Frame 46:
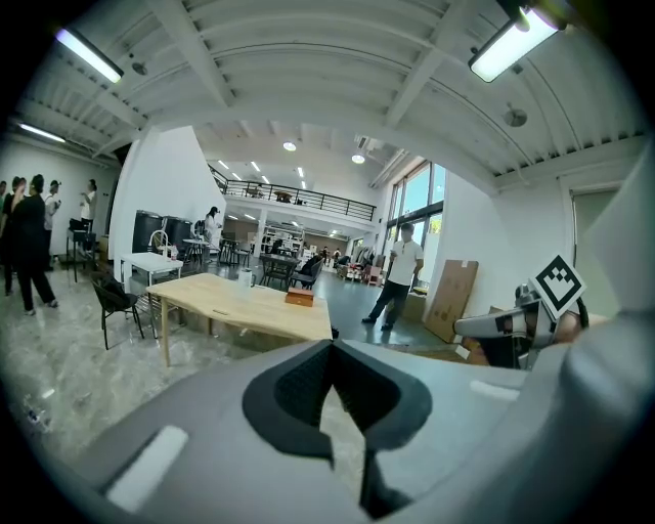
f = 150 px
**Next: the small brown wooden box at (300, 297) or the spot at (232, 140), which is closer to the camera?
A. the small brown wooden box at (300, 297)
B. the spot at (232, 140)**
A. the small brown wooden box at (300, 297)

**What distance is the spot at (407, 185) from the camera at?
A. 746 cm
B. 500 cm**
B. 500 cm

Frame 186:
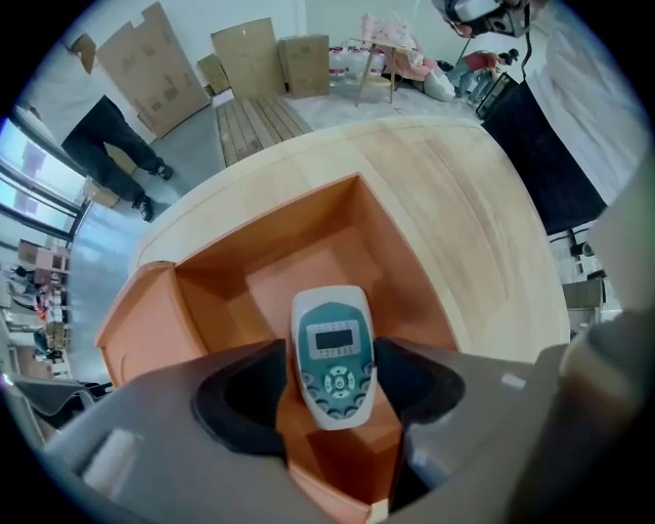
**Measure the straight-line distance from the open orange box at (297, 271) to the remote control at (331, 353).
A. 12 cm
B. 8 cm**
B. 8 cm

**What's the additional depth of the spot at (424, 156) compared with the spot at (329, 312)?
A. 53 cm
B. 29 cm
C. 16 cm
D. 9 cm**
D. 9 cm

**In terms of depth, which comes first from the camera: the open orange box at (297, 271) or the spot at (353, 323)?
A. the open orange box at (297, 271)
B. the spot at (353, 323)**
B. the spot at (353, 323)

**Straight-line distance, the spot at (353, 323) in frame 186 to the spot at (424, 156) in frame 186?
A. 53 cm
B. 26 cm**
B. 26 cm

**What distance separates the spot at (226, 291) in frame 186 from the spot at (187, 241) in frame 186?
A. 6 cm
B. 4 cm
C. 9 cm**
C. 9 cm

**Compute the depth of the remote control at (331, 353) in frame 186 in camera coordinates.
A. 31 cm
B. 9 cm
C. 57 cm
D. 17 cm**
B. 9 cm

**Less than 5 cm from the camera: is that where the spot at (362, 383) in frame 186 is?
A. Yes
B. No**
B. No

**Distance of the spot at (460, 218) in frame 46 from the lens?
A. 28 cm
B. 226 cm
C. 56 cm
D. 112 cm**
B. 226 cm

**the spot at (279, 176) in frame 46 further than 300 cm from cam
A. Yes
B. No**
A. Yes

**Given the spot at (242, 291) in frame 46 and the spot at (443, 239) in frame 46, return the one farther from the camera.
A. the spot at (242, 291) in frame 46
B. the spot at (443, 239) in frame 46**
B. the spot at (443, 239) in frame 46

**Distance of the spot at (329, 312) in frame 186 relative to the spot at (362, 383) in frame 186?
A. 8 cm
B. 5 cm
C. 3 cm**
B. 5 cm

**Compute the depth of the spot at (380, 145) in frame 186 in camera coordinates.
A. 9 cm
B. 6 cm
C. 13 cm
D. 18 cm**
D. 18 cm

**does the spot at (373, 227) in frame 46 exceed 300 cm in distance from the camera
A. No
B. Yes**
B. Yes

